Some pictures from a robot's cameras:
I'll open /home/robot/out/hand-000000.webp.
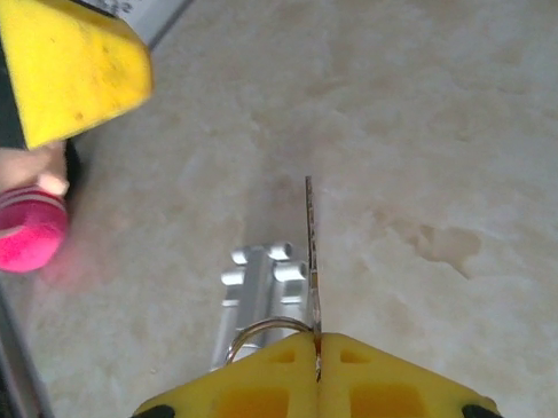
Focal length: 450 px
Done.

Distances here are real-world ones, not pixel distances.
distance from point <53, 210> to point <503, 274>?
About 43.9 cm apart.
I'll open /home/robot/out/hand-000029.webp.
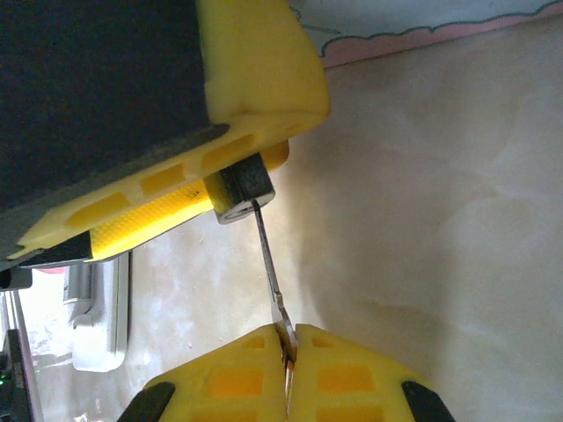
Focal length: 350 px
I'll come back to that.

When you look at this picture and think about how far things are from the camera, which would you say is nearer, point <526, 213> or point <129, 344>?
Point <526, 213>.
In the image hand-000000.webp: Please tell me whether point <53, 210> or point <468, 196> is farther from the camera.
Point <53, 210> is further.
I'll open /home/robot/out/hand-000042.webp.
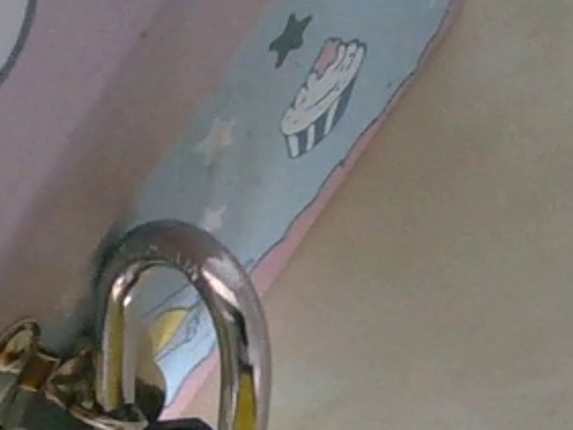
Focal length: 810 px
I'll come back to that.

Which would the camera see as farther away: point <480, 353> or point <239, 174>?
Point <480, 353> is further.
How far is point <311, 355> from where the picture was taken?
13.5 cm from the camera.
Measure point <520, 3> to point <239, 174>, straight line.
I'd say 6.6 cm.
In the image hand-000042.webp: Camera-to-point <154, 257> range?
About 7.8 cm.
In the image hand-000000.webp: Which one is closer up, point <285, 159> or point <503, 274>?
The nearer one is point <503, 274>.
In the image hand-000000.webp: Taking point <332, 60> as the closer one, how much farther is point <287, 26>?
by 6.9 cm
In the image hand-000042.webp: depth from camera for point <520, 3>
That's 13.8 cm.
